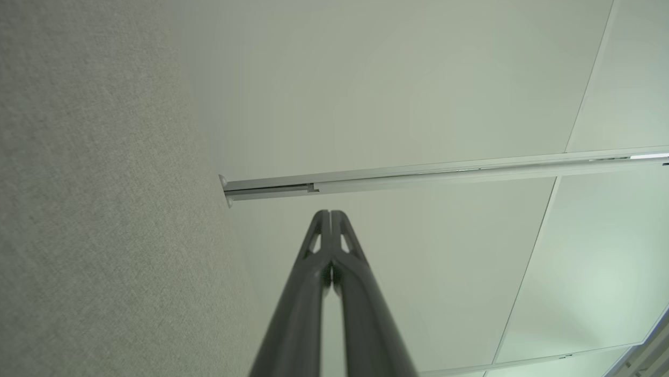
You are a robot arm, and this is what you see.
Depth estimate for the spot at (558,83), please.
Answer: The distance from the camera to the spot at (558,83) is 712 mm.
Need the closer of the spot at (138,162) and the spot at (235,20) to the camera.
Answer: Of the spot at (235,20) and the spot at (138,162), the one nearer the lens is the spot at (138,162).
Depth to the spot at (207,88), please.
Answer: The estimated depth of the spot at (207,88) from the camera is 647 mm.
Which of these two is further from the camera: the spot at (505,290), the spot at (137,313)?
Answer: Seen from the camera, of the spot at (505,290) and the spot at (137,313) the further one is the spot at (505,290).
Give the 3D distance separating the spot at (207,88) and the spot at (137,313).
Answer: The distance from the spot at (207,88) to the spot at (137,313) is 590 mm.
